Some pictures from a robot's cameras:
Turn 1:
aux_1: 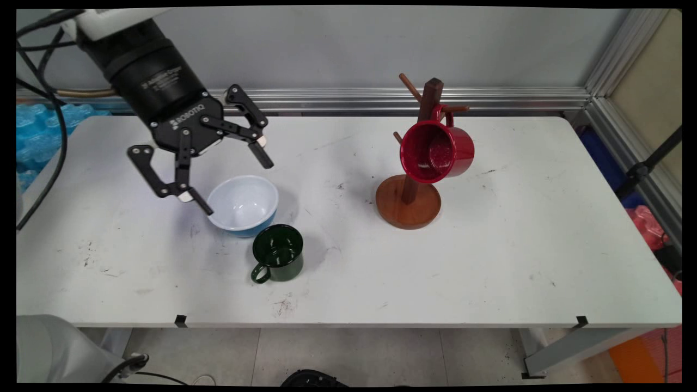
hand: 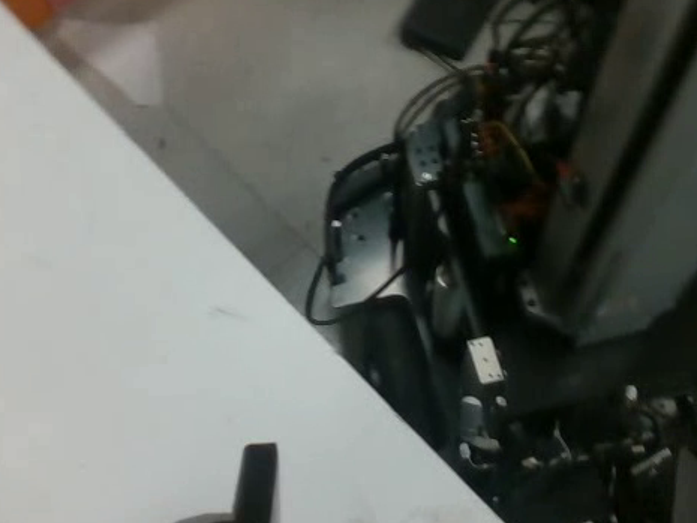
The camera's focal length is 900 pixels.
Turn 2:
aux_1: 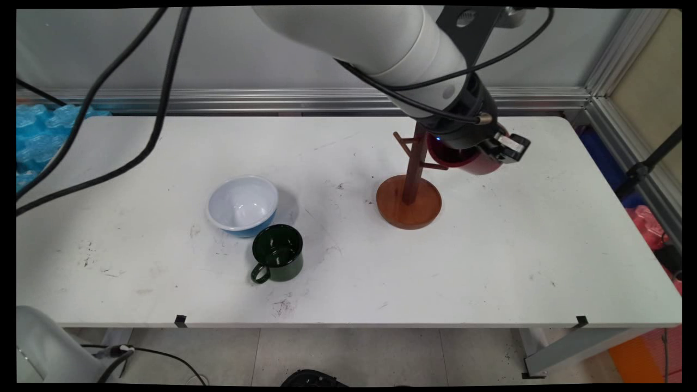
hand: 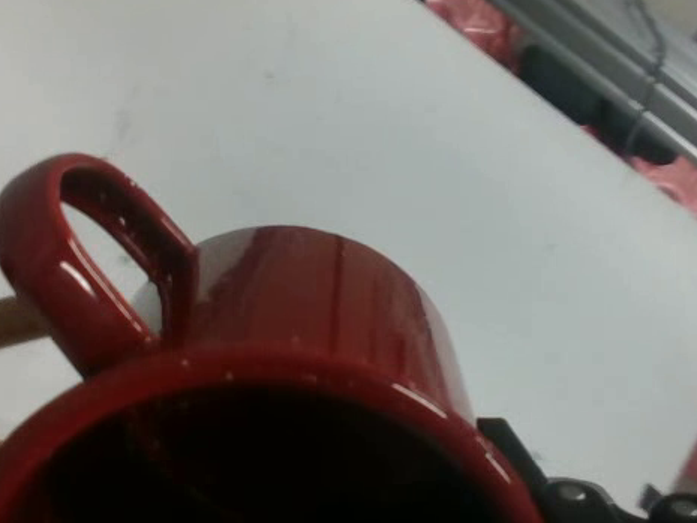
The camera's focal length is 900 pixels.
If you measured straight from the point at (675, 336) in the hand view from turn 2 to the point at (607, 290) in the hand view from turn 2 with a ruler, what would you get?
5.3 cm
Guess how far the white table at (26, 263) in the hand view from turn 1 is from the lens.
56.4 cm
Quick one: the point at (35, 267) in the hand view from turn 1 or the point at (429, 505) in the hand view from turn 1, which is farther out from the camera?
the point at (35, 267) in the hand view from turn 1
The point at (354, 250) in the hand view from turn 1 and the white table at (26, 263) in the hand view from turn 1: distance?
51.1 cm
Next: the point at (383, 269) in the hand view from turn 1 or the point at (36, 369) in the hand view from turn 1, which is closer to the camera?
the point at (36, 369) in the hand view from turn 1
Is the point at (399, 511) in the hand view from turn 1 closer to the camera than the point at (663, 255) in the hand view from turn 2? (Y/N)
Y
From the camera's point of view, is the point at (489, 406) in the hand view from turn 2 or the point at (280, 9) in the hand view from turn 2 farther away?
the point at (280, 9) in the hand view from turn 2
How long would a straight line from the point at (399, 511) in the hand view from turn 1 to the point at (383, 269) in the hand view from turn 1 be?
55.1 cm
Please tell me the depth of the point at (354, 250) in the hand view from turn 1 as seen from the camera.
103.1 cm
